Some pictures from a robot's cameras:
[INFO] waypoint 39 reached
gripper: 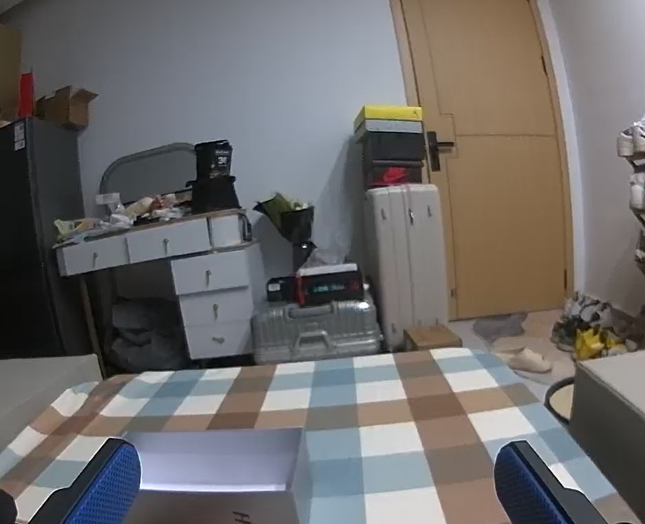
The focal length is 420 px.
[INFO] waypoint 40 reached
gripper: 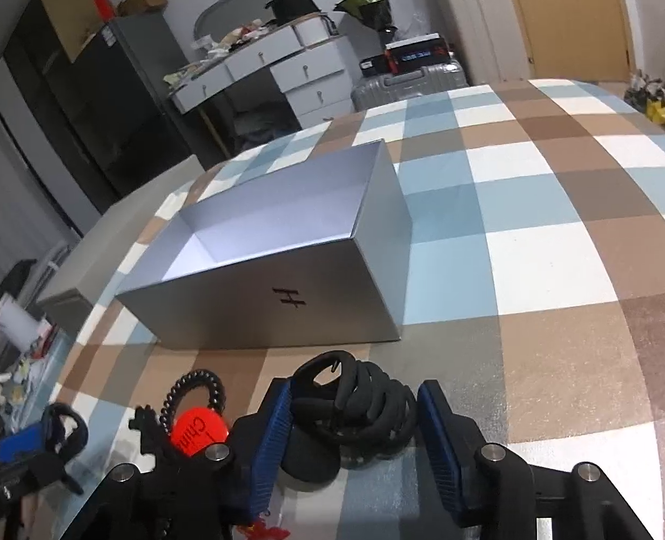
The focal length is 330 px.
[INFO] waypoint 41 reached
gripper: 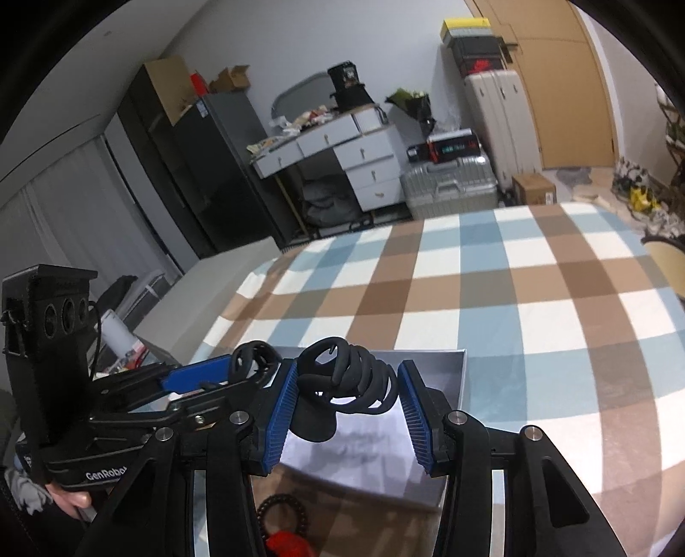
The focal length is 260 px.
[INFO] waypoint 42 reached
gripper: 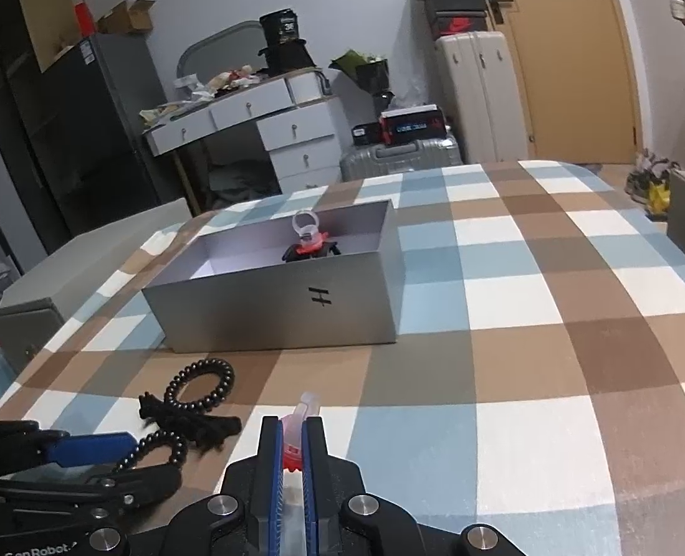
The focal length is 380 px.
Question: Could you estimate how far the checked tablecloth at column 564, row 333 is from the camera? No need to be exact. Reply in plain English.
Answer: About 0.2 meters from the camera.

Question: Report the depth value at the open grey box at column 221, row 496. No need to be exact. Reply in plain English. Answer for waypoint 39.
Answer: Roughly 0.3 meters.

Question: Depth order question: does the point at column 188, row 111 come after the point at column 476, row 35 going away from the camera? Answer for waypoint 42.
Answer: yep

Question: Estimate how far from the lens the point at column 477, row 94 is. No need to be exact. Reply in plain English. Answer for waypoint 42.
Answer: Approximately 1.4 meters.

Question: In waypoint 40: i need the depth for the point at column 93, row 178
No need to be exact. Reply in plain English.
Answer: Maybe 2.1 meters.

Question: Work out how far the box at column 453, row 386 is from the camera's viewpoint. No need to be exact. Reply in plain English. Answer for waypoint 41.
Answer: It's about 0.2 meters away.

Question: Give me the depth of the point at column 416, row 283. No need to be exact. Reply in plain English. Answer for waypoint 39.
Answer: Looks like 1.7 meters.

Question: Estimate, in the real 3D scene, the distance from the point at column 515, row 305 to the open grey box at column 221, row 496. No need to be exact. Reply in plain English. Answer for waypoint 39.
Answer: I'd say 2.3 meters.

